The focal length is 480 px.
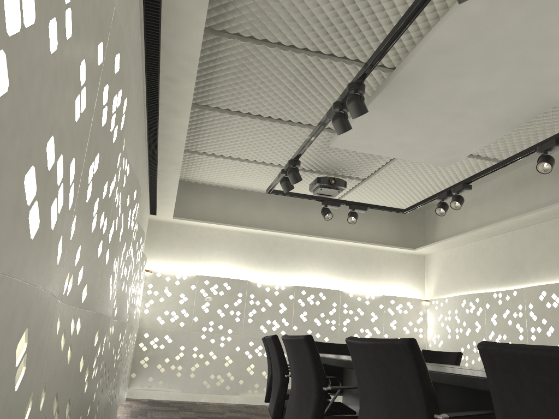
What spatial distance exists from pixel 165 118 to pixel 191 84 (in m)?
0.52

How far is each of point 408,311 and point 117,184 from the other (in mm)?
5286

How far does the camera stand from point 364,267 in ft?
20.9

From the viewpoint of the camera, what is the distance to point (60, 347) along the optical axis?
1102mm

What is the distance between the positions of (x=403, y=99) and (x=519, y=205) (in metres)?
2.81

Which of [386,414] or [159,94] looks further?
[159,94]

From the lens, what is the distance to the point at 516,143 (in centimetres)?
410

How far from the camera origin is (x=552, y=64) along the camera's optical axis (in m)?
2.41

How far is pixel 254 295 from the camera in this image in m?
5.80

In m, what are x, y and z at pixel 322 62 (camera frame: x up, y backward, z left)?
(0.96, -3.16, -0.28)

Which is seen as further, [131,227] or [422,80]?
[422,80]

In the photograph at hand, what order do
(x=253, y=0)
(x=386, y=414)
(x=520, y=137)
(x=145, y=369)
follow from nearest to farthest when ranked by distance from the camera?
(x=386, y=414) → (x=253, y=0) → (x=520, y=137) → (x=145, y=369)

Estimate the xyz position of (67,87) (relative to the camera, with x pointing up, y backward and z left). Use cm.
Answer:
(19, -77, 33)

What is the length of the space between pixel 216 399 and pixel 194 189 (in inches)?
98.9

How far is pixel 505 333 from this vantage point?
15.8 ft

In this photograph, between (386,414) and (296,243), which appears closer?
(386,414)

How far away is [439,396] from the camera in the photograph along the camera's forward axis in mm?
2148

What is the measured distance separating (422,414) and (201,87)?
9.31 feet

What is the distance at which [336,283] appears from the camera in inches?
246

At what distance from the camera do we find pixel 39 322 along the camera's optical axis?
0.73 m

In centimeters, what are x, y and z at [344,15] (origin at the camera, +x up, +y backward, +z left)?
(108, -271, -36)

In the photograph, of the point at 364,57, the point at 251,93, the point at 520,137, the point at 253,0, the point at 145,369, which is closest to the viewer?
the point at 253,0

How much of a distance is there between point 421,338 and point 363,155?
9.40ft
